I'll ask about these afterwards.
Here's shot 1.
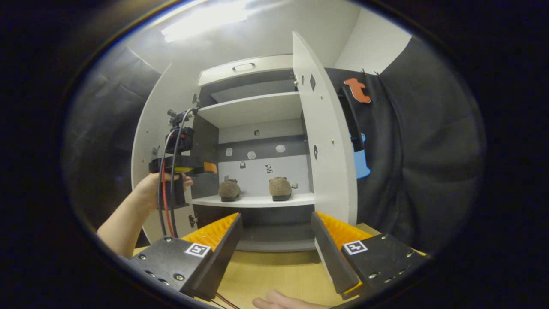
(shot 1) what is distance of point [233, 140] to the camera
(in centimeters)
77.4 cm
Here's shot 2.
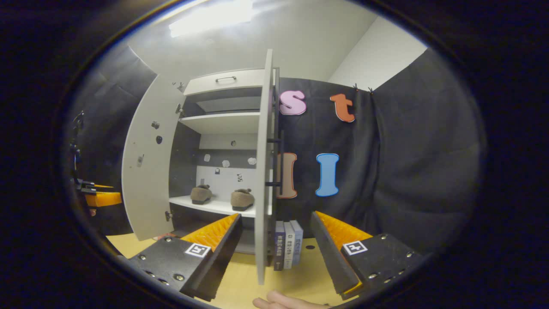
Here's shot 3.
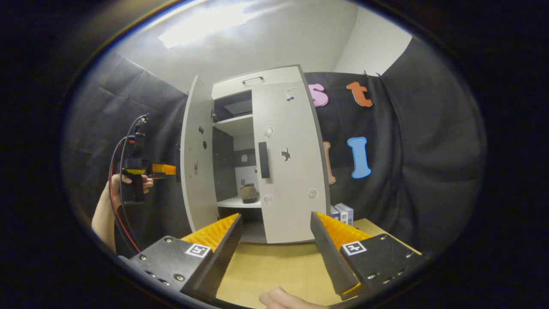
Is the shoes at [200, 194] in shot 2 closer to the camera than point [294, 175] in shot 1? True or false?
true
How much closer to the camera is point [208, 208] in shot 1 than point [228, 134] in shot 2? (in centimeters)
26.3 cm
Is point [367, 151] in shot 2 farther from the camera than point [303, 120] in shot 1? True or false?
true
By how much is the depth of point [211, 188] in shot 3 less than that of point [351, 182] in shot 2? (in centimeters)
25.8 cm
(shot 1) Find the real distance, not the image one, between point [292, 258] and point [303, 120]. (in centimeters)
75.4 cm
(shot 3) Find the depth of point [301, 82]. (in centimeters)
55.3 cm
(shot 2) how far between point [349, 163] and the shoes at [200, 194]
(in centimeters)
91.3 cm
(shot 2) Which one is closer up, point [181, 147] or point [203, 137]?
point [181, 147]
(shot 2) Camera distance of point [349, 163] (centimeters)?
84.8 cm
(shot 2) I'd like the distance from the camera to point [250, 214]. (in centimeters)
46.1 cm
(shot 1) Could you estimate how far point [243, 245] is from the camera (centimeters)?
41.8 cm
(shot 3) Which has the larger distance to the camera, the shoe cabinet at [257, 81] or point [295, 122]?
the shoe cabinet at [257, 81]
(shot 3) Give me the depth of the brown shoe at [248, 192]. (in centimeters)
61.1 cm
